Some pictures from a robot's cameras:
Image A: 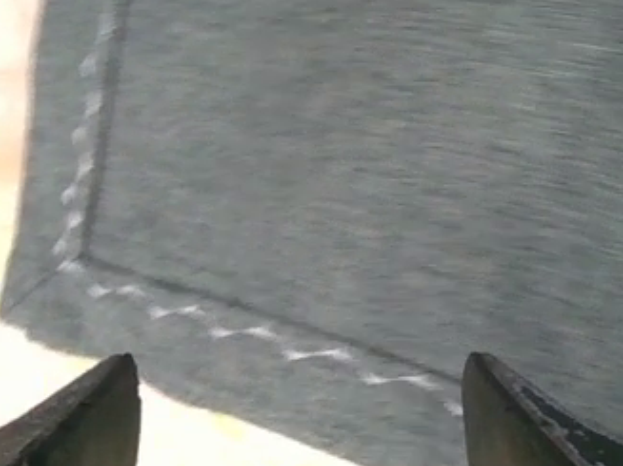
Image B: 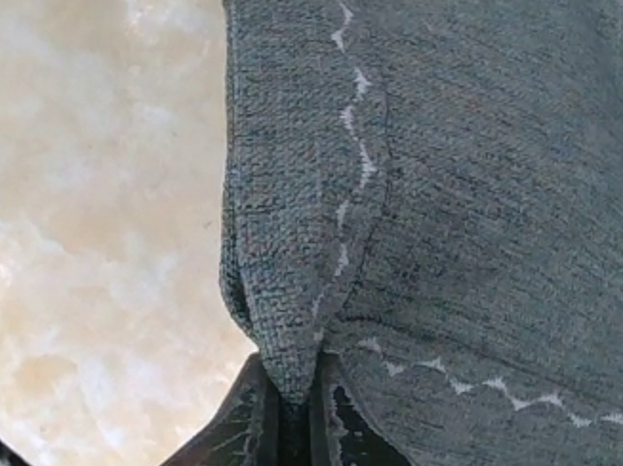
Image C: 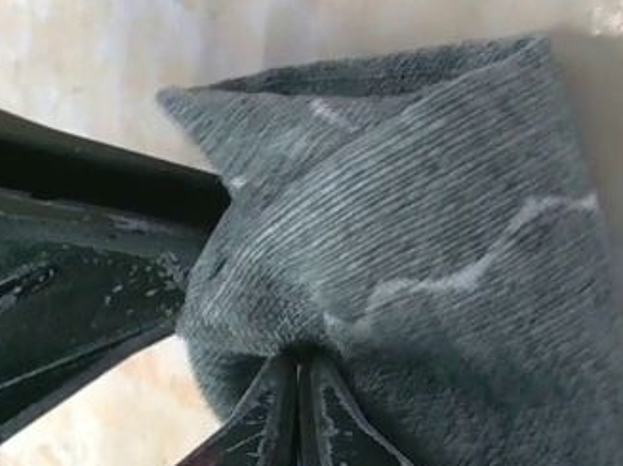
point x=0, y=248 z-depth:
0.14 m.
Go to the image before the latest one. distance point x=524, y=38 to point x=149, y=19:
0.13 m.
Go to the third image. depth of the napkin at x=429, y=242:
0.10 m.
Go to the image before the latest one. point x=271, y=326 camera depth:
0.13 m.
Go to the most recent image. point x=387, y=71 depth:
0.14 m.
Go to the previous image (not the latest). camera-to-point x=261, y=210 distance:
0.13 m.
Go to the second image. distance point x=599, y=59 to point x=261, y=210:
0.14 m.
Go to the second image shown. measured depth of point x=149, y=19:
0.28 m.
